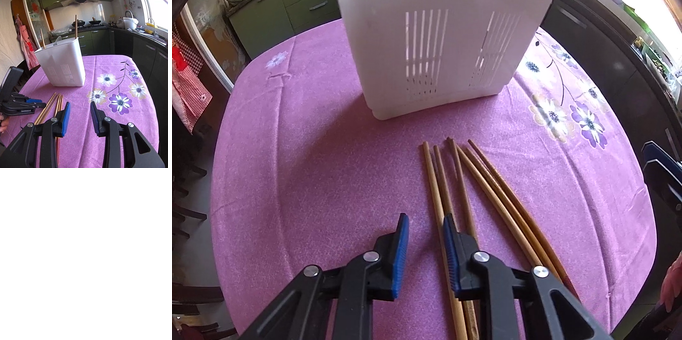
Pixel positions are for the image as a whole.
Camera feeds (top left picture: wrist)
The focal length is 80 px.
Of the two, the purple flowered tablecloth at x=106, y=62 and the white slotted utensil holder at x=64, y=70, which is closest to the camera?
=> The white slotted utensil holder is the nearer one.
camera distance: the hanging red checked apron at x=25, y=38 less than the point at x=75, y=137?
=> no
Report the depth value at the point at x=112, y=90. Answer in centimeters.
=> Its depth is about 24.3 cm.
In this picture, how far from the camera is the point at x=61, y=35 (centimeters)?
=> Its depth is about 141.8 cm.
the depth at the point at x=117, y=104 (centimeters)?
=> Somewhere near 20.5 cm.
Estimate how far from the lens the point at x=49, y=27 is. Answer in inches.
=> The point at x=49, y=27 sits about 57.1 in away.
